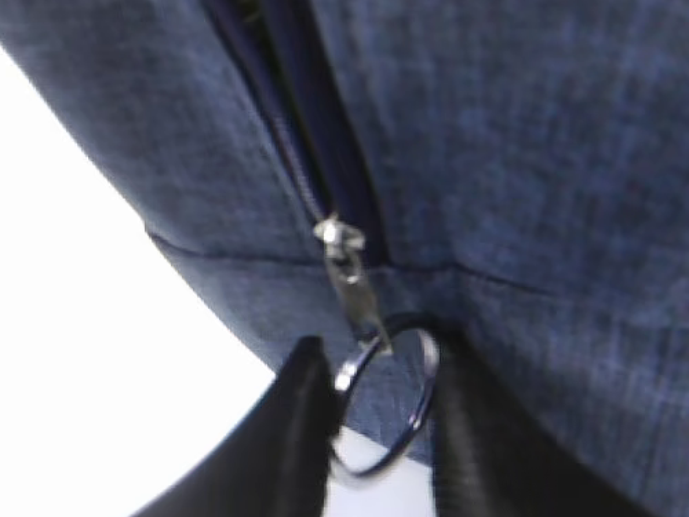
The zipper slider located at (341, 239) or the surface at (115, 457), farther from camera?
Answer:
The surface at (115, 457) is deeper.
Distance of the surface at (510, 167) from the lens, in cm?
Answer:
Approximately 7.5 cm.
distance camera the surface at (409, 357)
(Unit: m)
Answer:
Estimated at 0.126 m.
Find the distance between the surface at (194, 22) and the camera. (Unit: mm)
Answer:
Roughly 80 mm.
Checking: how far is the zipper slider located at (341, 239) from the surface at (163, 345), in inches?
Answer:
6.1 in
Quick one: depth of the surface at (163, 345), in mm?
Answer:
Estimated at 236 mm.
